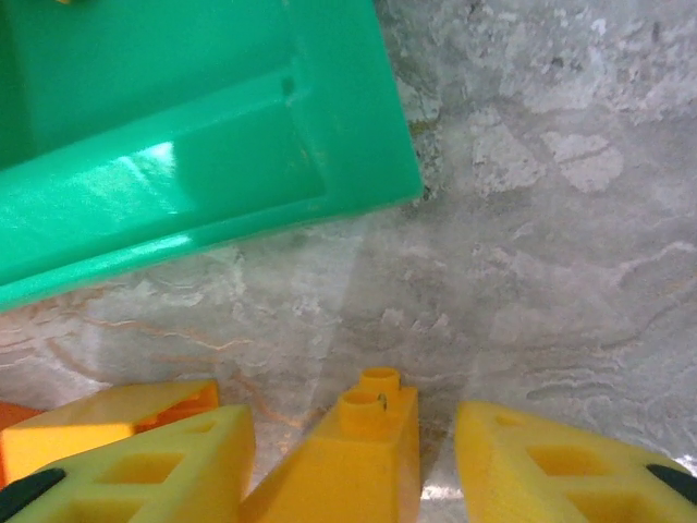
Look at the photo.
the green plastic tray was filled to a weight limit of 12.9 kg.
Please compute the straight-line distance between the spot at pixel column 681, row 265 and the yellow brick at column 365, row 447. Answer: 7.4 centimeters.
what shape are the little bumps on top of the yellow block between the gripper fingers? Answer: they're short, round cylinders.
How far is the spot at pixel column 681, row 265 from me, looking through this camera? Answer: 8.6 centimeters.
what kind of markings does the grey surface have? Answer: wavy veins and pale blotches
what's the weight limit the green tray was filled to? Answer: the green tray was filled to a limit of 12.9 kg.
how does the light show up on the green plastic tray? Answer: bright, shiny glare spots
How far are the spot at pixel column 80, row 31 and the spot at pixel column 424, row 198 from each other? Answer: 11.0 centimeters.
